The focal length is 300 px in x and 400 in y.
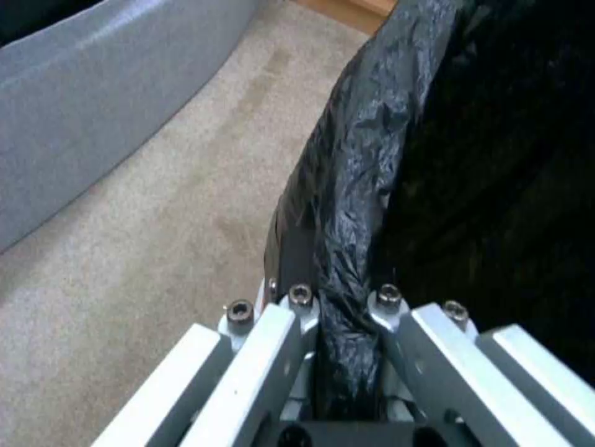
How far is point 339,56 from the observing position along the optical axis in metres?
0.793

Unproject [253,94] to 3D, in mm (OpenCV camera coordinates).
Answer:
(-100, -215, 676)

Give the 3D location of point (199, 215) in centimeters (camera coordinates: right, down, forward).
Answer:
(-16.8, -1.0, 51.5)

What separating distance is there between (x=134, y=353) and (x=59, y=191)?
0.235m

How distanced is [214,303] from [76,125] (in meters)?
0.286

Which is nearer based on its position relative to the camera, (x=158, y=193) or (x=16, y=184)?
(x=16, y=184)

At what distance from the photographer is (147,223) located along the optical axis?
0.495 meters

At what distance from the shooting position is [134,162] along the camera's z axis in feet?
1.796

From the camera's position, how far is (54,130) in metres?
0.423

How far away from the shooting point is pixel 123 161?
1.787 feet

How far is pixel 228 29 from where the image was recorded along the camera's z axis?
0.678 meters

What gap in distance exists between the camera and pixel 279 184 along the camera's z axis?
1.855 ft

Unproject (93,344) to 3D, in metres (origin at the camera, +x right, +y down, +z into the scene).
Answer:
(-0.273, 0.121, 0.401)

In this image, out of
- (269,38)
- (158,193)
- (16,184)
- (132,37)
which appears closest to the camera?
(16,184)

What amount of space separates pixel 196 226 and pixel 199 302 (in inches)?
4.11

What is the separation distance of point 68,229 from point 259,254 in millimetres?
300

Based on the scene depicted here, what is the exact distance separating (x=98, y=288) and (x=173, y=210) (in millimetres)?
142

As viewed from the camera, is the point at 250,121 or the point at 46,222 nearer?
the point at 46,222

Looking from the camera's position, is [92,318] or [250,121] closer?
[92,318]

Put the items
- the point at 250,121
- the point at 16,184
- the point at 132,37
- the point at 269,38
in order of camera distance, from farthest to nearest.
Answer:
1. the point at 269,38
2. the point at 250,121
3. the point at 132,37
4. the point at 16,184

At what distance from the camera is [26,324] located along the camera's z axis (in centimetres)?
40.2

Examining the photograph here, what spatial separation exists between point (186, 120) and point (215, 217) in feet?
0.646

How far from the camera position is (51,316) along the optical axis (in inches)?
16.15
